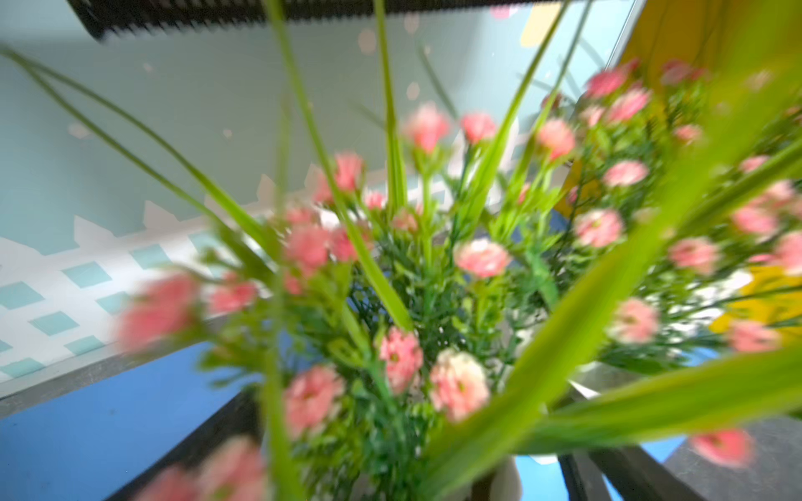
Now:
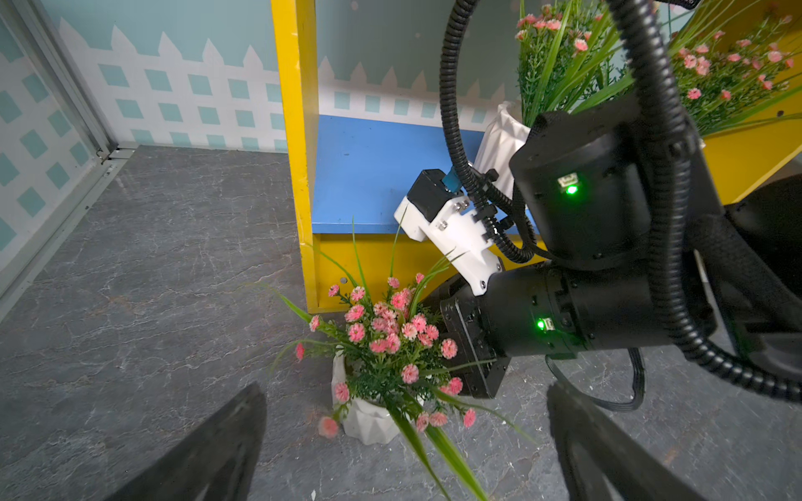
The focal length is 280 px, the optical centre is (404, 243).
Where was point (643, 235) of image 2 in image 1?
moved
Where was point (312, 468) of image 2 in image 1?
out of view
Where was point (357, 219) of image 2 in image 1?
out of view
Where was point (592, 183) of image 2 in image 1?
moved
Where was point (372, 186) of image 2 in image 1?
out of view
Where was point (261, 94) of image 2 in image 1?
out of view
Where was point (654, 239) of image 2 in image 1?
moved
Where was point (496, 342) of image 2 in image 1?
moved
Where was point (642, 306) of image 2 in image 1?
moved
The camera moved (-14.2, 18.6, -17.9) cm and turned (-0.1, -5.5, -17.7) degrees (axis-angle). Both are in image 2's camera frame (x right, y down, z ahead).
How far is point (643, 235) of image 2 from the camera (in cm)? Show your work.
Match in image 1: it moved, so can't triangulate
Depth ≈ 11.8 cm
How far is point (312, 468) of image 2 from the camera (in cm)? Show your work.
Match in image 1: out of view, so can't triangulate
Depth ≈ 24.8 cm
